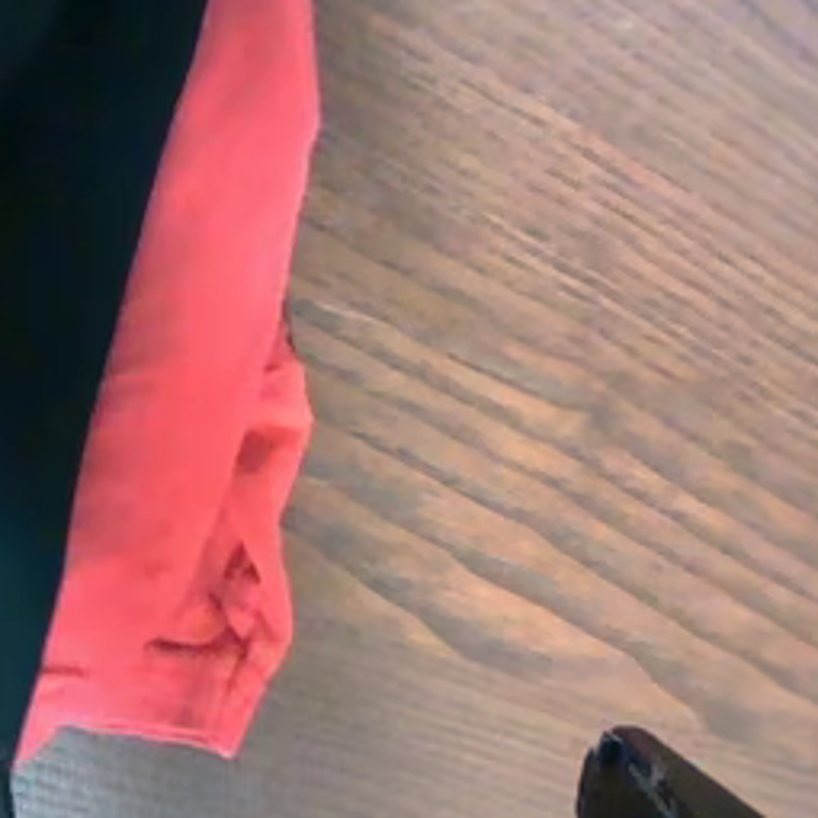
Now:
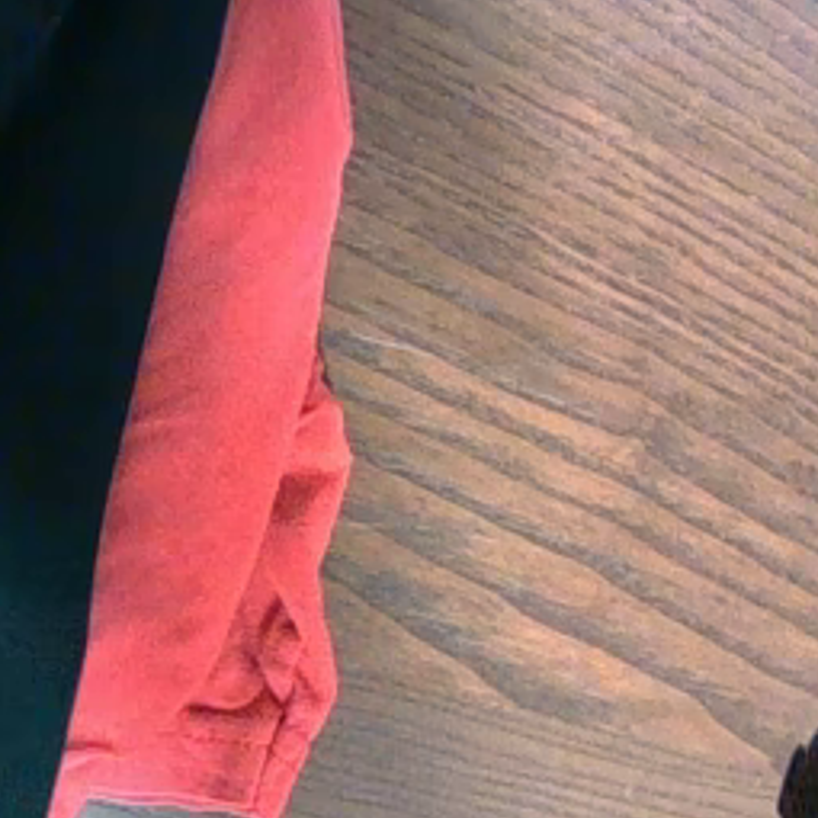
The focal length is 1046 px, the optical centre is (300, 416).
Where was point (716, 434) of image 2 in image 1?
[655, 412]
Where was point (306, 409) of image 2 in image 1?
[270, 368]
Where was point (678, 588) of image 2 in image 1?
[617, 554]
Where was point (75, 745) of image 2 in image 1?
[51, 670]
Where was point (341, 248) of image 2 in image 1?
[308, 224]
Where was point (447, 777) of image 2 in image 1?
[396, 722]
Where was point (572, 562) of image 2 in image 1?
[518, 526]
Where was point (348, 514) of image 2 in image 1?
[308, 471]
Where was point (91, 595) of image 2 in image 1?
[68, 531]
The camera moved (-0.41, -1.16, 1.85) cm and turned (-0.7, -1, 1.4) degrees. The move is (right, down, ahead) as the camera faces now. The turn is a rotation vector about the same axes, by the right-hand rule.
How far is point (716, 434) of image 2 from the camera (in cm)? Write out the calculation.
In image 1: (655, 412)
Lens distortion: small
With the camera's turn undone = (655, 412) rotated by (0.7, 1, -1.4) degrees = (675, 390)
Parallax in y = 390 − 434 = -44 px
Pixels from centre = 390 − 416 = -26 px
Depth = (focal length × move down − pixels from centre × move ahead) / parallax = (1046 × (-1.16) − (-26) × 1.85) / (-44) = (-1213.36 − (-48.1)) / (-44) = -1165.26 / (-44) = 26.5 cm
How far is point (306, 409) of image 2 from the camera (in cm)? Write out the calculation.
In image 1: (270, 368)
Lens distortion: small
With the camera's turn undone = (270, 368) rotated by (0.7, 1, -1.4) degrees = (287, 356)
Parallax in y = 356 − 409 = -53 px
Pixels from centre = 356 − 416 = -60 px
Depth = (focal length × move down − pixels from centre × move ahead) / parallax = (1046 × (-1.16) − (-60) × 1.85) / (-53) = (-1213.36 − (-111)) / (-53) = -1102.36 / (-53) = 20.8 cm
